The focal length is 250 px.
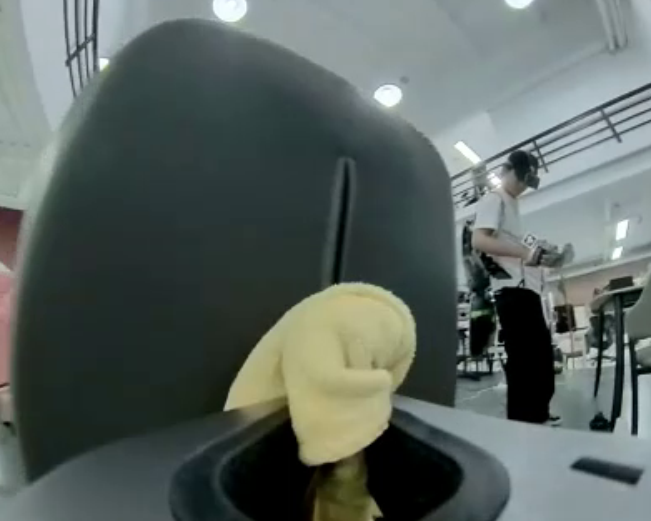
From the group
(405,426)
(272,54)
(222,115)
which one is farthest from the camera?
(272,54)

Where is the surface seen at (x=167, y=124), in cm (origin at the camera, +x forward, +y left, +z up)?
(12.2, 9.1, 7.9)

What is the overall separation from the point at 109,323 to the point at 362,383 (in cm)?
12.7

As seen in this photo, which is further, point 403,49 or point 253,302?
point 403,49

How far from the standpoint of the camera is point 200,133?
0.132m

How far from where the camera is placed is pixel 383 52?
4307mm

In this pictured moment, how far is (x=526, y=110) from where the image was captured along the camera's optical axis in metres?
3.593

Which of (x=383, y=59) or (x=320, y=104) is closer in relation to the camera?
(x=320, y=104)

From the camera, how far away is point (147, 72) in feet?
0.379

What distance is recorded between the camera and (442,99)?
4891 millimetres

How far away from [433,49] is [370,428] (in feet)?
20.634

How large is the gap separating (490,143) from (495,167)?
2.287 ft

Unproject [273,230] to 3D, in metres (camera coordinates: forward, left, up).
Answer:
(0.153, 0.032, 0.019)

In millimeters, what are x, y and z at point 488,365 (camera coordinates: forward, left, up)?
(3378, -2605, -1663)

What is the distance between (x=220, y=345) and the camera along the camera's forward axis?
0.435ft

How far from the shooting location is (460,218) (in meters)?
4.218

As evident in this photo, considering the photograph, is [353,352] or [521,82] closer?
[353,352]

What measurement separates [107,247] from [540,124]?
5731 mm

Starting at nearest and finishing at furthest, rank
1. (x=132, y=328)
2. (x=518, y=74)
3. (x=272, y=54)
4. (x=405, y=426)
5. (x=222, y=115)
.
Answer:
(x=405, y=426) → (x=132, y=328) → (x=222, y=115) → (x=272, y=54) → (x=518, y=74)

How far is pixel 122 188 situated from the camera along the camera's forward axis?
11.1 centimetres

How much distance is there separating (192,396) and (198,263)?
0.076 meters

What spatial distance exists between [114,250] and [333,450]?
5.54 inches

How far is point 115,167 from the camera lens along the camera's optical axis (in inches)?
4.30
